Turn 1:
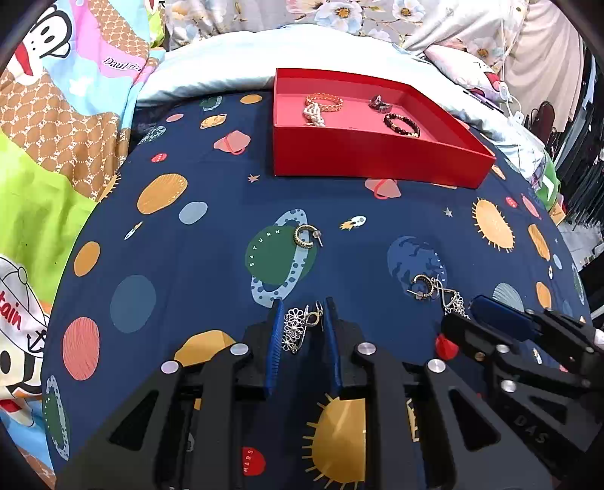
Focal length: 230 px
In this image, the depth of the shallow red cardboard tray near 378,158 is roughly 0.185 meters.
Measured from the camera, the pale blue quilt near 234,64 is 0.342 meters away.
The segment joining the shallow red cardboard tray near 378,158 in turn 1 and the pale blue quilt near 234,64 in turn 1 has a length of 0.379 meters.
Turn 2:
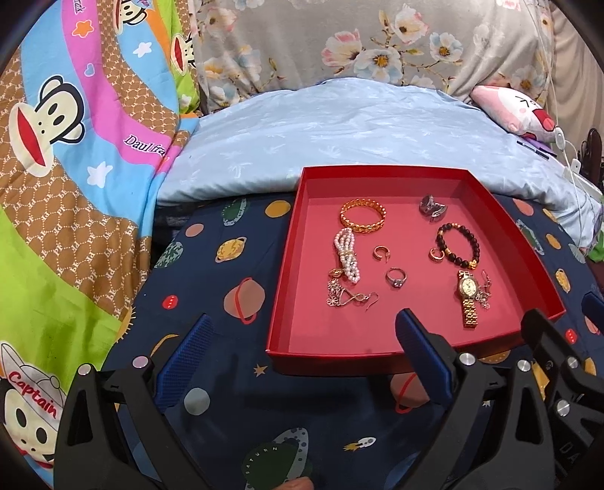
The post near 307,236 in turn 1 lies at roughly 0.163 meters from the camera.
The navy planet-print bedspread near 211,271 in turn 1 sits 0.142 meters from the camera.
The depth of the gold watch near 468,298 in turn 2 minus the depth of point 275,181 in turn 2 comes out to -0.146 meters.
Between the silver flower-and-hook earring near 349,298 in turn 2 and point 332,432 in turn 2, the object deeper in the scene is the silver flower-and-hook earring near 349,298 in turn 2.
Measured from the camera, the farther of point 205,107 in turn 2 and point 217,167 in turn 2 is point 205,107 in turn 2.
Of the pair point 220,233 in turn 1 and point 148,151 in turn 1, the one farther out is point 148,151 in turn 1.
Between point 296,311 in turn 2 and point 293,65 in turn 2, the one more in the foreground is point 296,311 in turn 2.
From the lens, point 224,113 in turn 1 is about 0.281 meters away.
